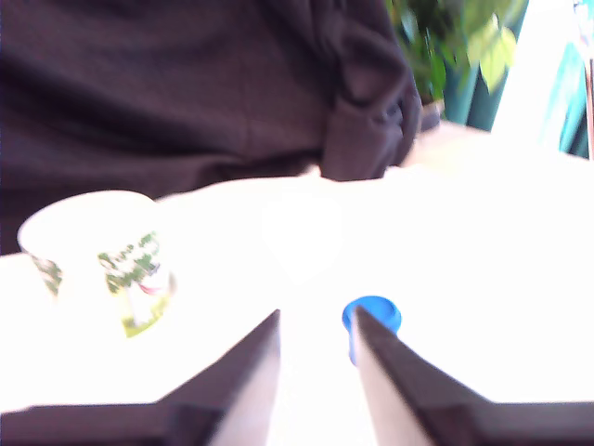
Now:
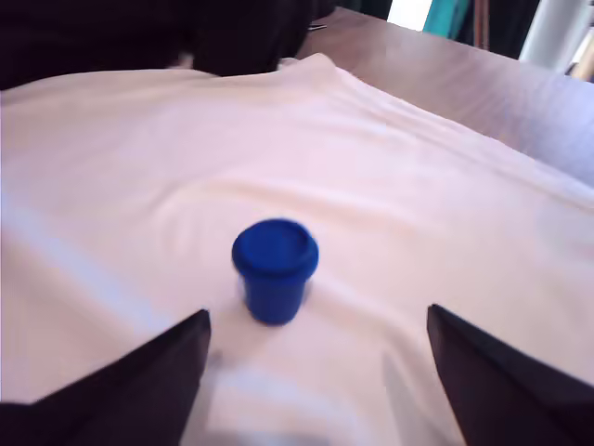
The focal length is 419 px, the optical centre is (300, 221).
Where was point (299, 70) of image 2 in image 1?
[402, 177]
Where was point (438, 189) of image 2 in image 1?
[517, 283]
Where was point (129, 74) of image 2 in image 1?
[273, 181]
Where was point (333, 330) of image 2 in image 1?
hidden
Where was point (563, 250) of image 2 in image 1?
out of view
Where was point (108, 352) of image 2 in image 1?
hidden
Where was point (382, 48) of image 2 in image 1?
[480, 157]
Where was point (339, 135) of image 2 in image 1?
[432, 232]
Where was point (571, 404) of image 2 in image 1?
on the gripper
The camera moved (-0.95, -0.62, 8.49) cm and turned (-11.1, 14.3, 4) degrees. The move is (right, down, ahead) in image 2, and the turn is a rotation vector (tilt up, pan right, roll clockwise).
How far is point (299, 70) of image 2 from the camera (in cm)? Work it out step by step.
Match in image 1: (402, 177)
Lens distortion: small
Without the rotation = (402, 177) rotated by (11.1, -14.3, -4) degrees = (291, 91)
Shift in y = 91 - 70 = 21 px
Pixels from centre = 91 - 221 = -130 px
Depth = (focal length * move down - pixels from centre * move ahead) / shift = (419 * (-0.62) - (-130) * 8.49) / 21 = (-259.78 - (-1103.7)) / 21 = 843.92 / 21 = 40.2 cm
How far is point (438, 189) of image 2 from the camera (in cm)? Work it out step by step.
Match in image 1: (517, 283)
Lens distortion: small
Without the rotation = (517, 283) rotated by (11.1, -14.3, -4) degrees = (397, 189)
Shift in x = 397 - 438 = -41 px
Pixels from centre = 397 - 300 = 97 px
Depth = (focal length * move right - pixels from centre * move ahead) / shift = (419 * (-0.95) - 97 * 8.49) / (-41) = (-398.05 - 823.53) / (-41) = -1221.58 / (-41) = 29.8 cm
